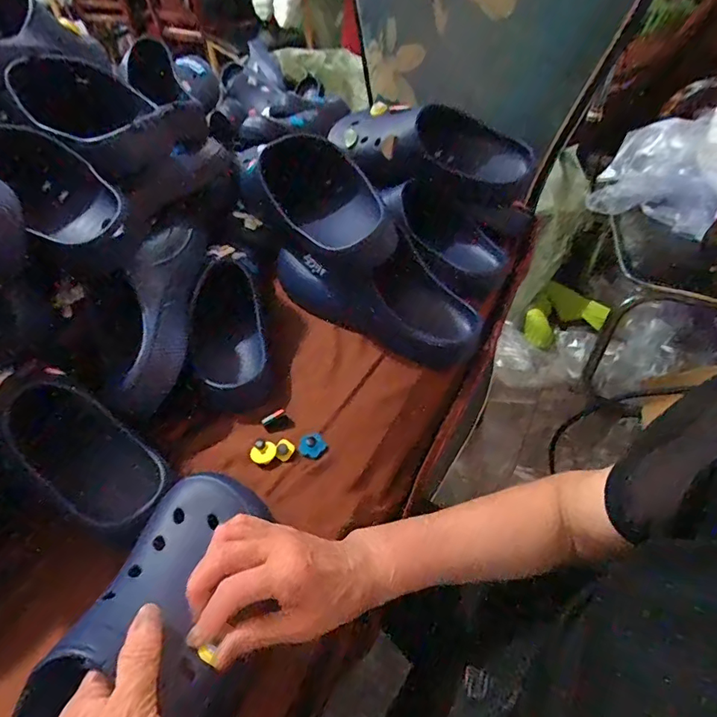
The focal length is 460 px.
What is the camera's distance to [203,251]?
0.59 m

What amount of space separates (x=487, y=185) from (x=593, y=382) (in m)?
0.81

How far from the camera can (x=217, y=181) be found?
24.68 inches

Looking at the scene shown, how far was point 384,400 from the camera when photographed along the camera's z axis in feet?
1.65

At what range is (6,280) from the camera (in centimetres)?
42.6

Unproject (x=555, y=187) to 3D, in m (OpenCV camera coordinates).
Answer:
(0.529, -0.458, 1.247)

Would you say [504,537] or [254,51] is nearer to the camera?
[504,537]

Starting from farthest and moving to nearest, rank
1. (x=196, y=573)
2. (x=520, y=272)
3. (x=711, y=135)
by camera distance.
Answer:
(x=711, y=135) → (x=520, y=272) → (x=196, y=573)

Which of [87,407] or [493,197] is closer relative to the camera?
[87,407]

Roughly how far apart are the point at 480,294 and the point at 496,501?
0.989 ft

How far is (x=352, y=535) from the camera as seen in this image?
0.36m

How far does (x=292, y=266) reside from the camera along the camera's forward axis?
0.61 metres

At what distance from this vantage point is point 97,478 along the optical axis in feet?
1.32

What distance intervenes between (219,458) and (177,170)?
37.1 centimetres

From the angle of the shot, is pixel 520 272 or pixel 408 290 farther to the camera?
pixel 520 272

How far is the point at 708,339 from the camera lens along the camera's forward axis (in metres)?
1.30

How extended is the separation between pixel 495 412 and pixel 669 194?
2.090 ft

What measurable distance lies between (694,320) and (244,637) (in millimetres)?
1481

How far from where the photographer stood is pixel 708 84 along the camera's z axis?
4.070ft

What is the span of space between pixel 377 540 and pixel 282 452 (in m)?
0.13

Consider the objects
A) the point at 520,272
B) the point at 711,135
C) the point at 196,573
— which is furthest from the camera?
the point at 711,135

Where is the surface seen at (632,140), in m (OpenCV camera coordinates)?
(0.679, -0.542, 1.152)

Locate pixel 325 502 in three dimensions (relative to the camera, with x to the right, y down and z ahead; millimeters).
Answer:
(-30, 131, 423)
